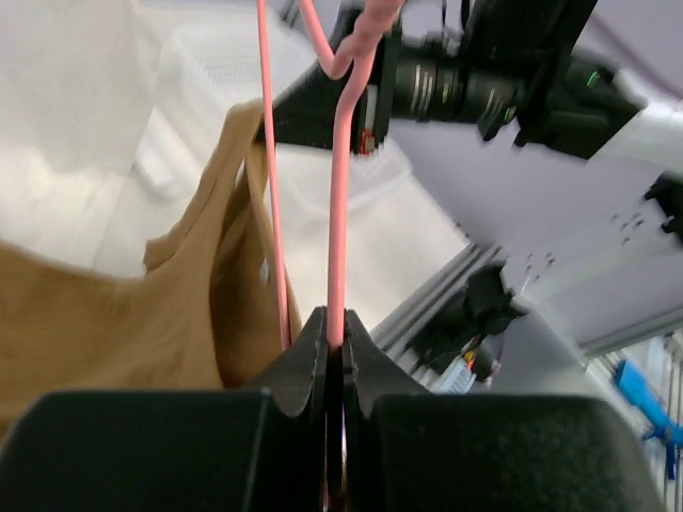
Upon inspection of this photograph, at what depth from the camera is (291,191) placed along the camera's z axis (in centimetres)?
68.2

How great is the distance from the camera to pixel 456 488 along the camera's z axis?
2.8 cm

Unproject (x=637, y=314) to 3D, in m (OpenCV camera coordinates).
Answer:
(0.563, 0.104, 0.786)

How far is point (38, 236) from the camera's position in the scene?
442 millimetres

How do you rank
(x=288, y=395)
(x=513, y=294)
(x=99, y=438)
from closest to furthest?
(x=99, y=438) → (x=288, y=395) → (x=513, y=294)

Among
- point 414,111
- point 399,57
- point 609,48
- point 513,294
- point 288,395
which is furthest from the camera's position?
point 609,48

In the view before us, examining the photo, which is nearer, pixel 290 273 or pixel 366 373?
pixel 366 373

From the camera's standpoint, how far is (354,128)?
0.986 feet

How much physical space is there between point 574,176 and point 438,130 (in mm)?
287

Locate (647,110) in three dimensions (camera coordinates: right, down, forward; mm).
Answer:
(237, -116, 320)

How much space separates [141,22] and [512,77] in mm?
349

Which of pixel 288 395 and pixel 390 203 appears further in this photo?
pixel 390 203

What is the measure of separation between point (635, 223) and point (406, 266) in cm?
35.5

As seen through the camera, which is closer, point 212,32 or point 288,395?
point 288,395

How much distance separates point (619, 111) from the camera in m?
0.313

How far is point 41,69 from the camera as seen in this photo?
0.418 metres

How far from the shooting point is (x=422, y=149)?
3.061ft

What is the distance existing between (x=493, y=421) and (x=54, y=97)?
550 mm

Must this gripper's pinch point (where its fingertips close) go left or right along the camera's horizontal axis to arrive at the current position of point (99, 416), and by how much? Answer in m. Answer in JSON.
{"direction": "left", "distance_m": 0.017}

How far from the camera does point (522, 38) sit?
275mm

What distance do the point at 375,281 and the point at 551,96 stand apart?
1.400ft

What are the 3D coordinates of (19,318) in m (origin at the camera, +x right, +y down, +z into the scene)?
(-0.300, 0.054, 0.382)

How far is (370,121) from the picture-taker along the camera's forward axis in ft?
0.961

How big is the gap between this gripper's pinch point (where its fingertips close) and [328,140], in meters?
0.196

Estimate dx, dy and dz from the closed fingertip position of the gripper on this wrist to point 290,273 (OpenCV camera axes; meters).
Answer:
(-0.073, 0.000, 0.451)

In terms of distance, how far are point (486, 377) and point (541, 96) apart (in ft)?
1.623

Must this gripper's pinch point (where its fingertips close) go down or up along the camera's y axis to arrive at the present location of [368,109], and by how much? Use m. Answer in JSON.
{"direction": "up", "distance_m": 0.124}
